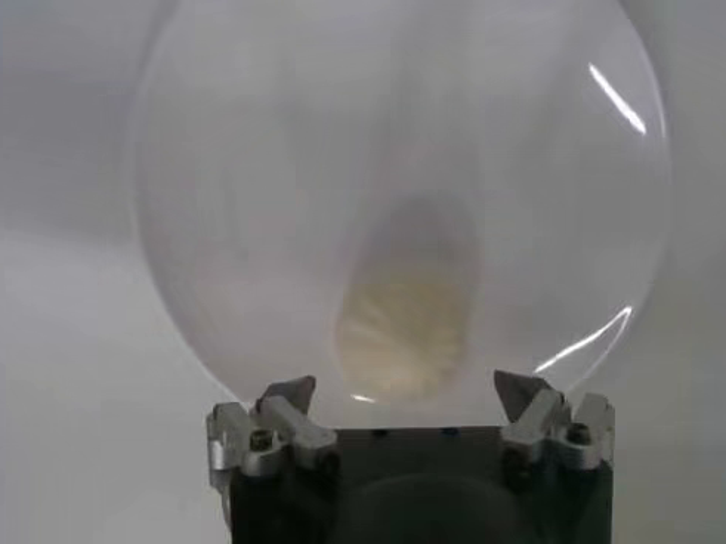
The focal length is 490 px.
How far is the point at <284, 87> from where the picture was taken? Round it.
The depth is 11 in.
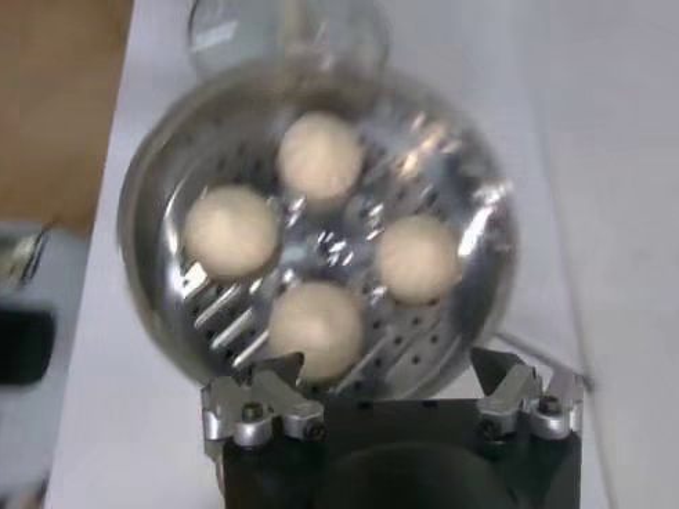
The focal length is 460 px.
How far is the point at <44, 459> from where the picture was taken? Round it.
The depth is 36 in.
